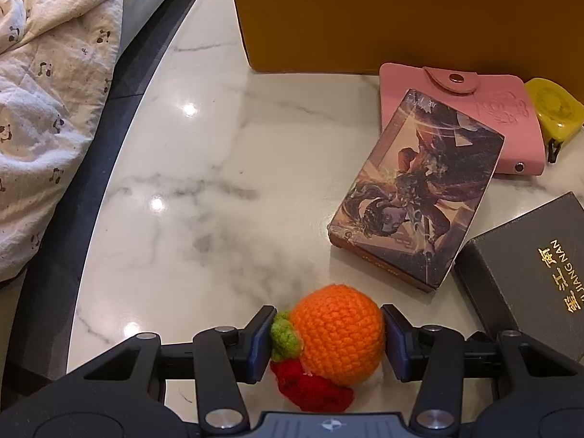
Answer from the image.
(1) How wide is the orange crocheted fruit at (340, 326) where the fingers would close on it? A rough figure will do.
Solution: roughly 3 centimeters
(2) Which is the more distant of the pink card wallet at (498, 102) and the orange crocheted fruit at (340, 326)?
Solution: the pink card wallet
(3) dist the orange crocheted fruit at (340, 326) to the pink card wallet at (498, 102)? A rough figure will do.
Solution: roughly 17 centimeters
